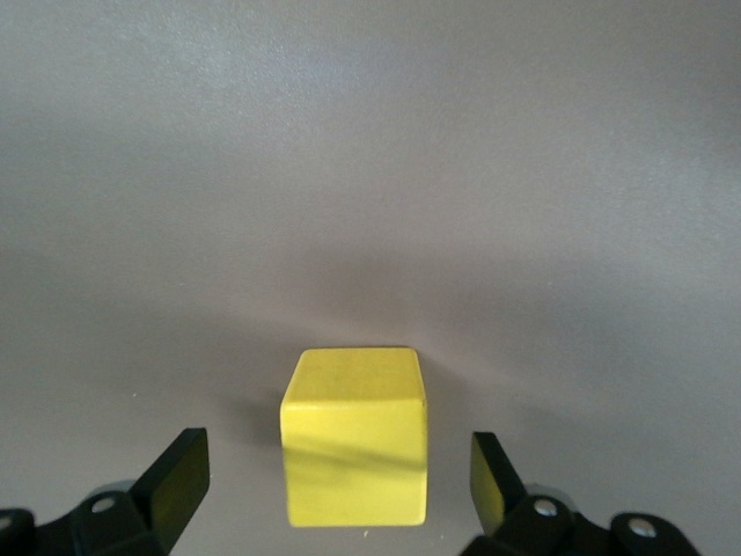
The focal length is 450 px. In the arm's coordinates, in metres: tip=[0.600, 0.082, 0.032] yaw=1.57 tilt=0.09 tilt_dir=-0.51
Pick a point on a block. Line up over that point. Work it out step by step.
Block: pixel (353, 408)
Where the gripper would land: (343, 442)
Offset right in the image ≈ 0.005 m
Offset up in the image ≈ 0.018 m
Image right, in the arm's axes = (cos(yaw), sin(yaw)) = (cos(1.57), sin(1.57)) = (0.001, 1.000)
Image up, in the arm's axes = (-sin(yaw), cos(yaw)) = (-1.000, 0.001)
Move = offset right × image right + offset up × image up = 0.005 × (0.001, 1.000) + 0.018 × (-1.000, 0.001) = (-0.018, 0.005) m
Goal = tip + move = (0.600, 0.082) + (-0.018, 0.005) = (0.582, 0.087) m
Length of the move = √((-0.018)² + 0.005²) = 0.019 m
Lined up already (within 0.02 m)? 0.019 < 0.02, so yes
